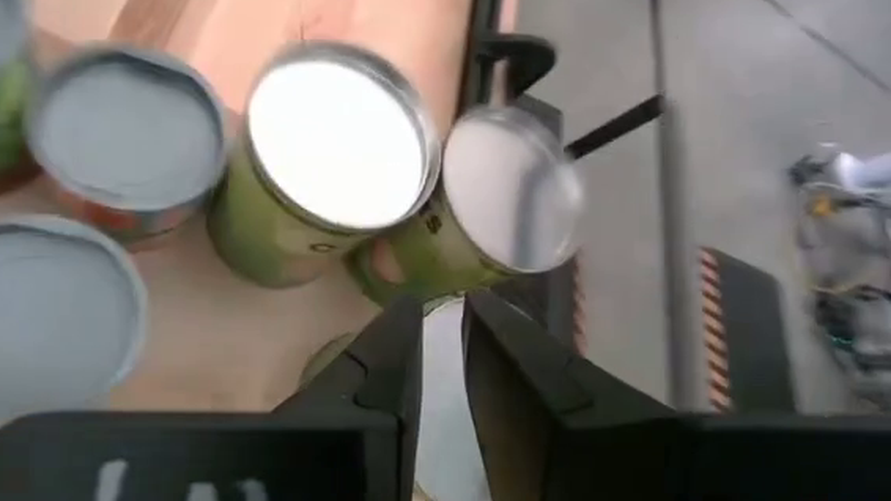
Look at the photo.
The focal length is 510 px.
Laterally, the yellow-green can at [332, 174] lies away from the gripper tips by 32 mm to the left.
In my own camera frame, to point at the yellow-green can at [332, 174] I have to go up.
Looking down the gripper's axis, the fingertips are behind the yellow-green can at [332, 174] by 73 mm.
